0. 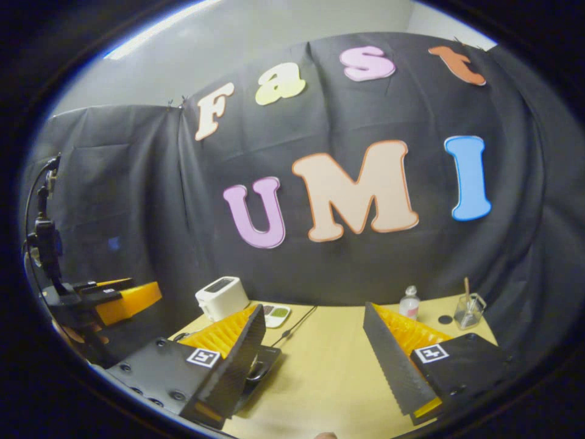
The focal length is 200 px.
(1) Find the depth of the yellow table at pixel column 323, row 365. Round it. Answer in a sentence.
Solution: From the viewpoint of this photo, the yellow table at pixel column 323, row 365 is 23 centimetres away.
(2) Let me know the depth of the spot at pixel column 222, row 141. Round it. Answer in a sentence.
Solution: In this image, the depth of the spot at pixel column 222, row 141 is roughly 60 centimetres.
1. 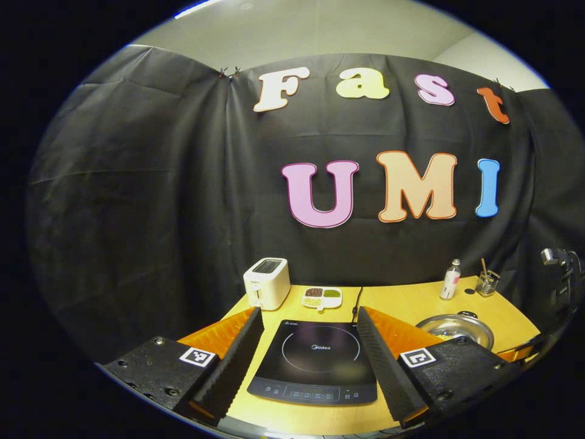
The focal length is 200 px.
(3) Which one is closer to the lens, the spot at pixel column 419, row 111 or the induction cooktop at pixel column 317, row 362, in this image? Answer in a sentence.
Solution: Between the induction cooktop at pixel column 317, row 362 and the spot at pixel column 419, row 111, the nearer to the camera turns out to be the induction cooktop at pixel column 317, row 362.
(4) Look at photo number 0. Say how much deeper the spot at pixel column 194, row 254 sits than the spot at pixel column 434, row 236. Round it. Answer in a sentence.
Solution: The front-to-back separation from the spot at pixel column 434, row 236 back to the spot at pixel column 194, row 254 is 42 centimetres.
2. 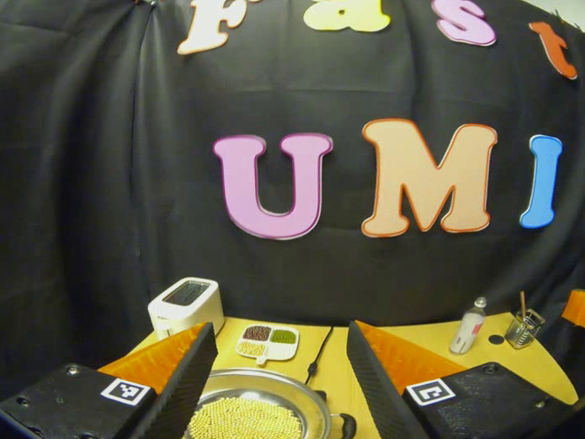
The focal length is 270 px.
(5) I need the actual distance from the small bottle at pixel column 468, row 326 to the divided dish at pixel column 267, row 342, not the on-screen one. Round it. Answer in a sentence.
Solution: A straight line from the small bottle at pixel column 468, row 326 to the divided dish at pixel column 267, row 342 would be 52 centimetres long.
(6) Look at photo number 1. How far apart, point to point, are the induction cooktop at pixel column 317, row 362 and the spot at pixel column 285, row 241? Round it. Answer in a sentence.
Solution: The estimated distance from the spot at pixel column 285, row 241 to the induction cooktop at pixel column 317, row 362 is 59 centimetres.
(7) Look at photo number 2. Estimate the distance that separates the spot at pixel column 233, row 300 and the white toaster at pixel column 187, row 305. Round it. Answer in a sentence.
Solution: A string stretched from the spot at pixel column 233, row 300 to the white toaster at pixel column 187, row 305 would measure 20 centimetres.
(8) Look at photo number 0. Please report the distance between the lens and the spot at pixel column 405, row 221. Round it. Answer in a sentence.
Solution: The picture puts the spot at pixel column 405, row 221 at a depth of 43 centimetres.
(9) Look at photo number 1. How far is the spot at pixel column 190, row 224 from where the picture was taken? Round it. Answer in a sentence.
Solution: The camera is separated from the spot at pixel column 190, row 224 by 74 centimetres.
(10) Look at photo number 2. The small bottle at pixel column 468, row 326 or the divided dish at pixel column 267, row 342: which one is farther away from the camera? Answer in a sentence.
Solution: Depth comparison of the small bottle at pixel column 468, row 326 and the divided dish at pixel column 267, row 342: the farther is the divided dish.
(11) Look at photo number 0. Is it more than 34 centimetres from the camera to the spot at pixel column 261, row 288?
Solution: Yes
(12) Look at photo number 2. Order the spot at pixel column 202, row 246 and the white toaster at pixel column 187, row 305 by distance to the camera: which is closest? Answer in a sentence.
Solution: Of the spot at pixel column 202, row 246 and the white toaster at pixel column 187, row 305, the camera is closer to the white toaster at pixel column 187, row 305.
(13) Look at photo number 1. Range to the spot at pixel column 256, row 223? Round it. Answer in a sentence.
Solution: Measured from the camera, the spot at pixel column 256, row 223 is 88 centimetres away.
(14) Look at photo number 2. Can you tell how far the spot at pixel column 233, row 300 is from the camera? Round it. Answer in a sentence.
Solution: The range from the camera to the spot at pixel column 233, row 300 is 77 centimetres.
